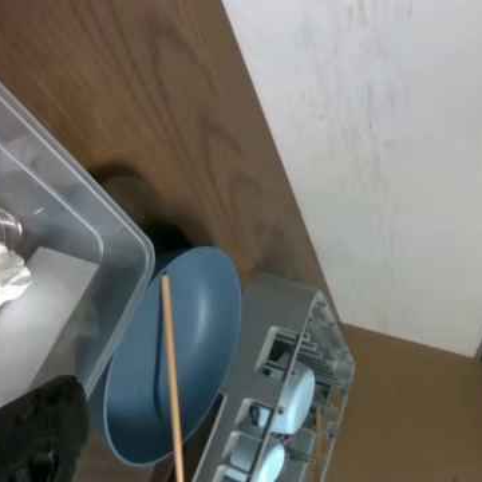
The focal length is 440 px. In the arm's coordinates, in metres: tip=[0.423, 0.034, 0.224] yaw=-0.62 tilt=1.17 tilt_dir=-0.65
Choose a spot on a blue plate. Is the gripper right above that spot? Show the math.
Blue plate: pixel (130, 402)
Where the gripper would land: left of the picture
Error right in the picture ≈ 0.150 m
Error up in the picture ≈ -0.253 m
Picture right, in the arm's axes = (cos(yaw), sin(yaw)) = (cos(-0.62), sin(-0.62)) = (0.814, -0.581)
Picture up, in the arm's axes = (-sin(yaw), cos(yaw)) = (0.581, 0.814)
Move = error right · picture right + error up · picture up = 0.150 · (0.814, -0.581) + (-0.253) · (0.581, 0.814) = (-0.025, -0.293) m
Target = tip + move = (0.423, 0.034) + (-0.025, -0.293) = (0.398, -0.259) m
Distance to move = √((-0.025)² + (-0.293)²) = 0.294 m
Lined up (within 0.02 m)? 0.294 ≥ 0.02, so no
